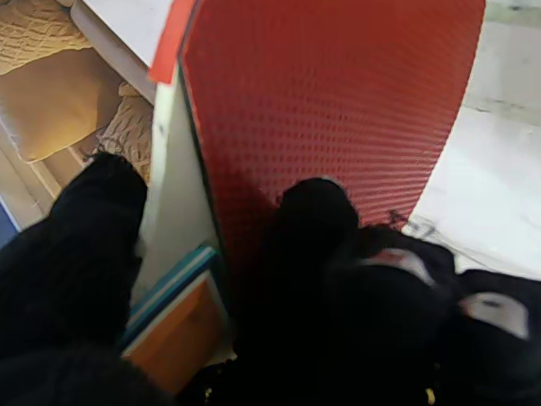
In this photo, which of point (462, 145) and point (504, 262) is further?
point (504, 262)

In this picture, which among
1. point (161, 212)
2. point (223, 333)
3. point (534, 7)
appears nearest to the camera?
point (161, 212)

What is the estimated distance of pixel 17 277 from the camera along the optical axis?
0.064 meters

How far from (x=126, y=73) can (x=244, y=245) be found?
27.33 inches

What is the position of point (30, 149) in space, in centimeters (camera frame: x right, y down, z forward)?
(-35.8, -8.2, 63.0)

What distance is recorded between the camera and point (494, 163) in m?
0.263

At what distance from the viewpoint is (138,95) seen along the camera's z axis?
0.713 metres

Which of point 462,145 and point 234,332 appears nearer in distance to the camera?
point 234,332

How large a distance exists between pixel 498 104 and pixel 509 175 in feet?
0.135

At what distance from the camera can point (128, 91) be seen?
2.356ft

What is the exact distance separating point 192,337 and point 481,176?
0.232 meters

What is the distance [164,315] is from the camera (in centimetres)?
8.1

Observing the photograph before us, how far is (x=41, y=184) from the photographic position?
0.591 m

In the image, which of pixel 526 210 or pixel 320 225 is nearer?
pixel 320 225

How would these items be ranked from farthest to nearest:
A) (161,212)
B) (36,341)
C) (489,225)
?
(489,225)
(161,212)
(36,341)

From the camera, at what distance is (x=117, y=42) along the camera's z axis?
72.8 centimetres

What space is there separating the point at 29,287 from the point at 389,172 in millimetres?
124

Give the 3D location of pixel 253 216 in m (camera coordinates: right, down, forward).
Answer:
(-0.004, 0.003, 0.101)

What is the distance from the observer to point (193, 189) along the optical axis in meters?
0.084

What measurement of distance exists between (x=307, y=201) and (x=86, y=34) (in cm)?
83.8

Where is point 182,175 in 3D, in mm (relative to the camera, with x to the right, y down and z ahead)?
(-16, -5, 81)

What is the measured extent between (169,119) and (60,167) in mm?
612

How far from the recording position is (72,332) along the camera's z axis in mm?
64
